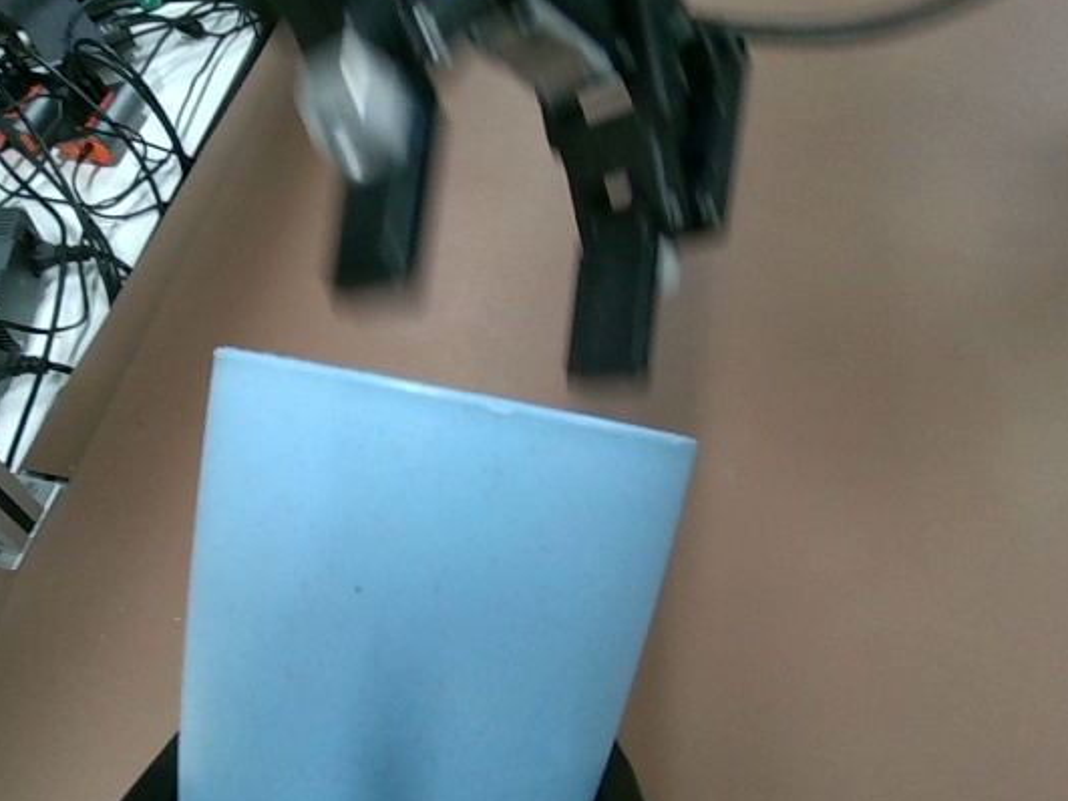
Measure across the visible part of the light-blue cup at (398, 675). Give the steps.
True span: about 6.4 cm
Opposite edges: (188, 639), (620, 715)
Apparent span = sqrt((620 - 188)^2 + (715 - 639)^2) = 439 px
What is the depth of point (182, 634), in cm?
50.4
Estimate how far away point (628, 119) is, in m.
0.259
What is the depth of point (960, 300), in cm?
63.6
